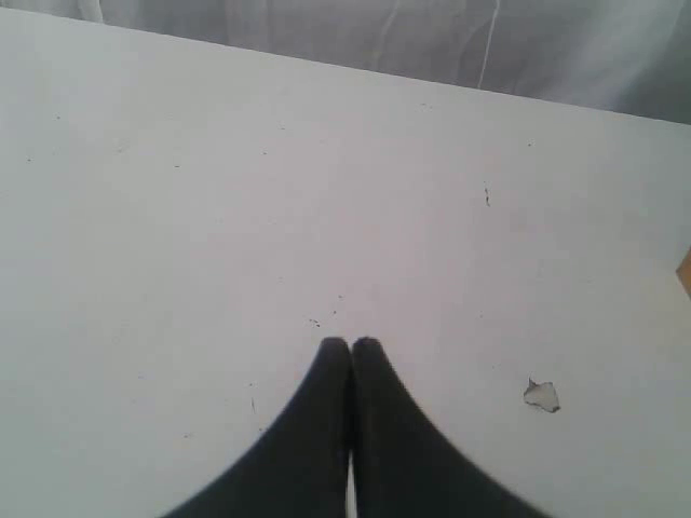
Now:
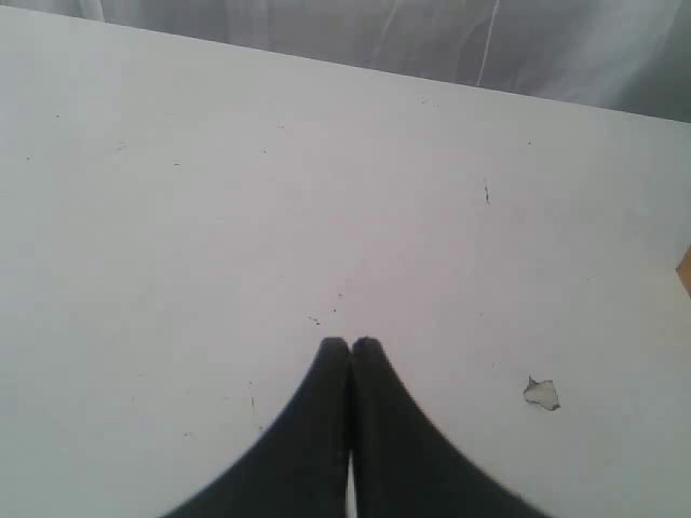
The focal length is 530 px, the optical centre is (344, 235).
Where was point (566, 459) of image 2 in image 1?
[566, 461]
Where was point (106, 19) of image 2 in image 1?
[105, 20]
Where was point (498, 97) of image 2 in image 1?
[498, 100]
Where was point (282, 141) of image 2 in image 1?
[282, 143]
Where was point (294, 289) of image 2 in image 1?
[293, 290]
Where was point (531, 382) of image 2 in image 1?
[531, 384]
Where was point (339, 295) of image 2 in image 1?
[339, 296]
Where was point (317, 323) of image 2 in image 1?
[318, 324]
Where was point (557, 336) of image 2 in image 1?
[557, 338]
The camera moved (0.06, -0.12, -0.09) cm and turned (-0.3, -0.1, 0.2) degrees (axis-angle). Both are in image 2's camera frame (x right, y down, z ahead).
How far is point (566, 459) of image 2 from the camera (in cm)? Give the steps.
In image 1: (566, 461)
Lens distortion: small
Without the rotation = (566, 461) rotated by (0.3, 0.1, -0.2) degrees = (567, 457)
Parallax in y = 457 - 459 = -2 px, too small to triangulate
Depth by eye ≈ 27.4 cm
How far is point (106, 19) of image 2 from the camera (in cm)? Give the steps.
In image 1: (105, 20)
Lens distortion: small
Without the rotation = (105, 20) rotated by (0.3, 0.1, -0.2) degrees = (105, 18)
Parallax in x = 105 - 106 = -1 px, too small to triangulate
Depth by eye ≈ 78.9 cm
